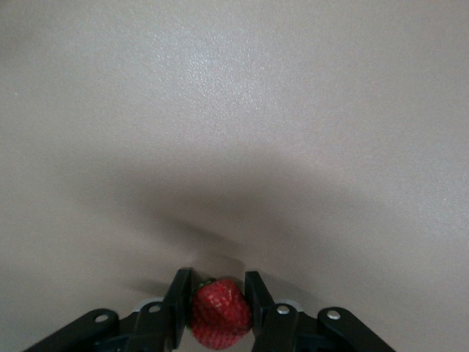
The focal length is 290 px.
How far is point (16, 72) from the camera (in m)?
0.137
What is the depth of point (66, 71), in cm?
13.8
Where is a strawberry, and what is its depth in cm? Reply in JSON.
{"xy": [220, 317], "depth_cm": 13.4}
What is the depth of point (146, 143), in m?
0.144
